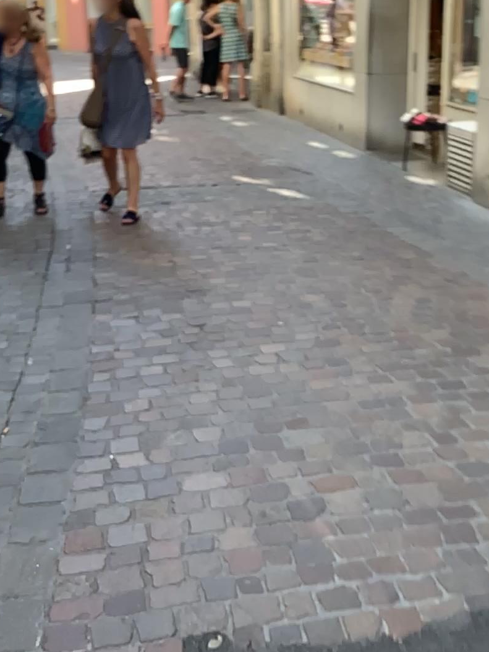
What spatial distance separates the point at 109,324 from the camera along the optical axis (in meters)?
4.58

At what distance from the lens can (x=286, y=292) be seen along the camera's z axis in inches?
196

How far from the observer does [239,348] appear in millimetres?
4212

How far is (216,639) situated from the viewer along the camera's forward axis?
2.31 meters

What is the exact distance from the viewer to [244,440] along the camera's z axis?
3.32m

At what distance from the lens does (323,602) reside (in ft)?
7.96

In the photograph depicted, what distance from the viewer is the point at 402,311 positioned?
15.3 ft

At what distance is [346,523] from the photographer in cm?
277

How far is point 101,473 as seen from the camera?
3.14 m
